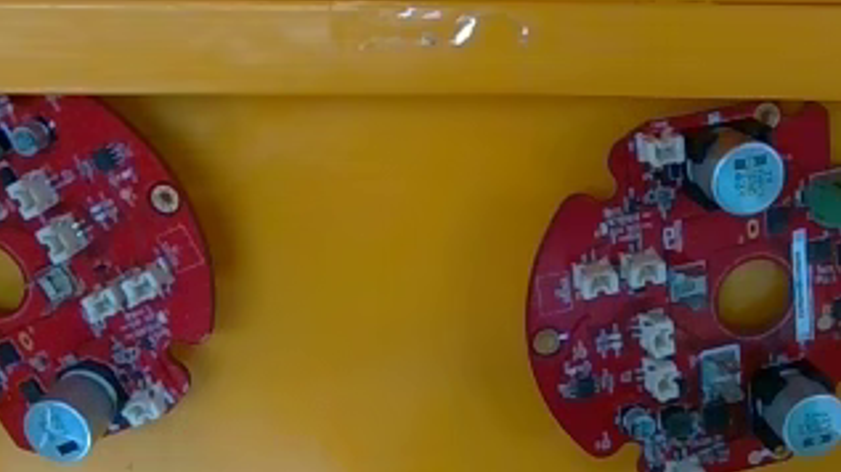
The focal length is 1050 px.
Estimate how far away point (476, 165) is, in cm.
23.6
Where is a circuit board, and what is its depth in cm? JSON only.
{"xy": [598, 303], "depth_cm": 23.4}
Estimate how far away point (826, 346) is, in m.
0.249
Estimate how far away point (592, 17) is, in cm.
16.2
